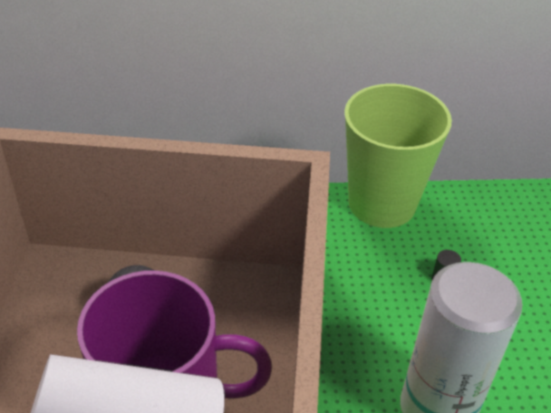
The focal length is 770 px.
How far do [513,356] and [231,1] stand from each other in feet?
1.429

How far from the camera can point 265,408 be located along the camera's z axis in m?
0.545

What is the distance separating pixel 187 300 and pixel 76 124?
43.4cm

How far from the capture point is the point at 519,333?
23.74 inches

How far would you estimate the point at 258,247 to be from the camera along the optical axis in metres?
0.627

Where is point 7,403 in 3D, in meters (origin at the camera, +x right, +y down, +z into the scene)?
(-0.191, 0.141, 0.540)

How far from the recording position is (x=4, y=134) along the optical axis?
56.9cm

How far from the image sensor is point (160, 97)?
857 mm

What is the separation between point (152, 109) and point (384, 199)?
33.6cm

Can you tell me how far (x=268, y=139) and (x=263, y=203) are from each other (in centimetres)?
32.9

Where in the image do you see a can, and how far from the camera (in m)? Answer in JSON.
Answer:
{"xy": [459, 346], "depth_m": 0.456}

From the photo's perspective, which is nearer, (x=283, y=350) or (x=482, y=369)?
(x=482, y=369)

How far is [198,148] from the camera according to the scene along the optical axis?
1.848 ft

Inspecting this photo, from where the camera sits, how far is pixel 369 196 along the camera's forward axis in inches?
25.65

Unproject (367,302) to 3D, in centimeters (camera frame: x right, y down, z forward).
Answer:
(7.4, 7.7, 62.0)

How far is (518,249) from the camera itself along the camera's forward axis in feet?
2.183

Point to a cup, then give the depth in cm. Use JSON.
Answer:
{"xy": [387, 168], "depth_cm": 61.7}
